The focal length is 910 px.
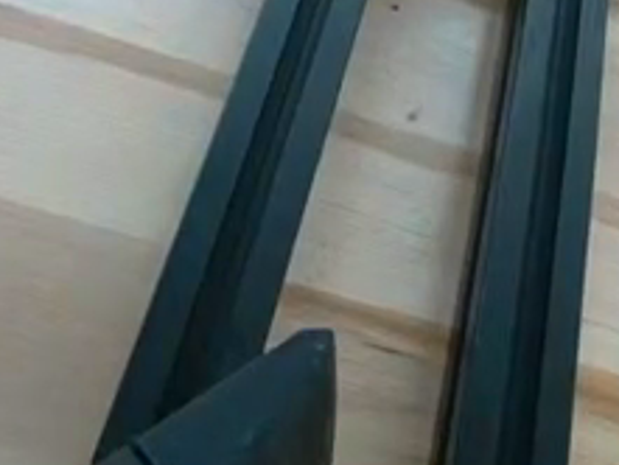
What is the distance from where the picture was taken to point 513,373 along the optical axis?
0.185 meters

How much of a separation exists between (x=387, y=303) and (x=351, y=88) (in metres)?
0.057

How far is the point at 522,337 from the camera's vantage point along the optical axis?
190mm

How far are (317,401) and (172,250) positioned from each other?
0.094 meters

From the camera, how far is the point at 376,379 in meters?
0.190

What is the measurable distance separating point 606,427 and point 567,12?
0.355ft

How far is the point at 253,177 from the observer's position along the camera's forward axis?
19.7 cm

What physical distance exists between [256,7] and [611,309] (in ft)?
0.378

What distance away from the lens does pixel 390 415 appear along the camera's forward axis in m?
0.187

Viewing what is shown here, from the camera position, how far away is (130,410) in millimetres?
167

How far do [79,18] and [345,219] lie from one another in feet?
0.257

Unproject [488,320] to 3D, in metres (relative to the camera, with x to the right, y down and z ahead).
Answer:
(0.038, 0.018, 0.187)

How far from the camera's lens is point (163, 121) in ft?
0.688

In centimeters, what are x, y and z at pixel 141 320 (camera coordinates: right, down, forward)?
(-3.2, 1.7, 18.6)

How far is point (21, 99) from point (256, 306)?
0.073 metres

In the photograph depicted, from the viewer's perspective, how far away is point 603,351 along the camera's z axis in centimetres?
20.5

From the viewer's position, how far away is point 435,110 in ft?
0.736

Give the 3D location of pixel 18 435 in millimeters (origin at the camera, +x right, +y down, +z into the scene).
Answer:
(-52, 37, 175)
